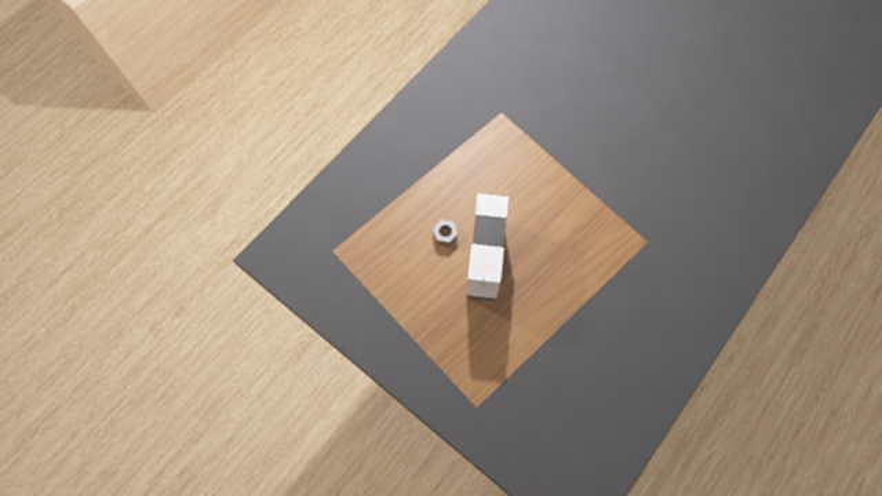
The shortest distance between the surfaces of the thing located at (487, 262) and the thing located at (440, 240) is 27 mm.
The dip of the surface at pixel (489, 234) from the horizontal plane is 0 degrees.
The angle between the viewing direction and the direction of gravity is 21 degrees.
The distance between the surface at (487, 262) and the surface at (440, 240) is 132 mm.
